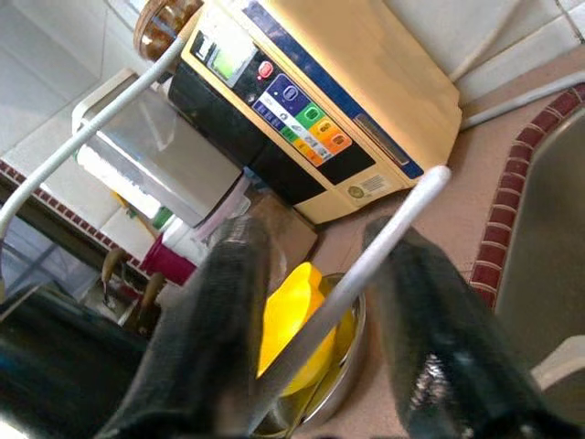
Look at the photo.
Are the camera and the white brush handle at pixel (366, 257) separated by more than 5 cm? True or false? true
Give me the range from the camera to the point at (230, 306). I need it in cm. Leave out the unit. 6.7
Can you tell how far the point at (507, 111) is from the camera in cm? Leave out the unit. 36.8
